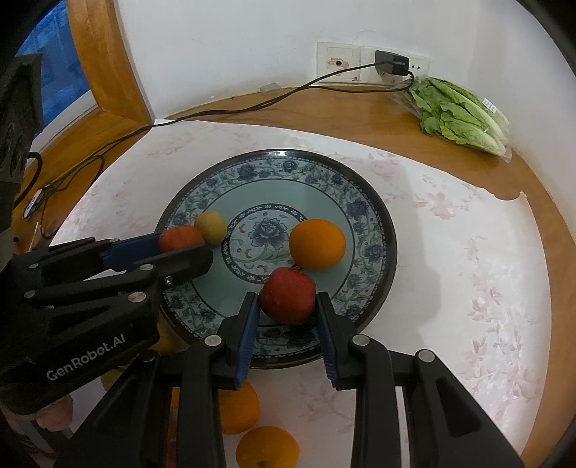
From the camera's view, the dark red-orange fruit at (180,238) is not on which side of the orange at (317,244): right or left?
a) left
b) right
b
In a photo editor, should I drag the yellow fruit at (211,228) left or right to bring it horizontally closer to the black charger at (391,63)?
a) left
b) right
b
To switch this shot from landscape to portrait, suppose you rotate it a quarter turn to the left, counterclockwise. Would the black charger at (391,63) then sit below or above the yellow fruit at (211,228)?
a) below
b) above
b
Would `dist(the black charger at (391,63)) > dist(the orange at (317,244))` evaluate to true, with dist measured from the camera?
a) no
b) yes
b
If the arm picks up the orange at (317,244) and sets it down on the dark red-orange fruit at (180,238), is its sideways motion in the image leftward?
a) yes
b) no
a
